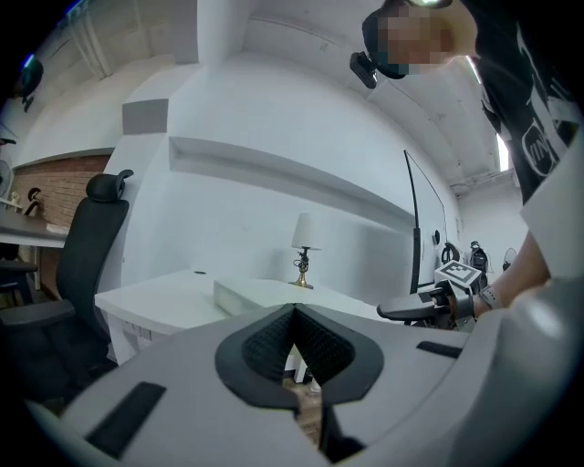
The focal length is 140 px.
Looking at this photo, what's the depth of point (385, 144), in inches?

49.7

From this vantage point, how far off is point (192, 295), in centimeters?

34.3

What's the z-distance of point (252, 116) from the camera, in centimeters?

75.1

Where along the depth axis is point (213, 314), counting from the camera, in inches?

10.8

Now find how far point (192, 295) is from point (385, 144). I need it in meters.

2.071

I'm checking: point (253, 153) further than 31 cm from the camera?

Yes.

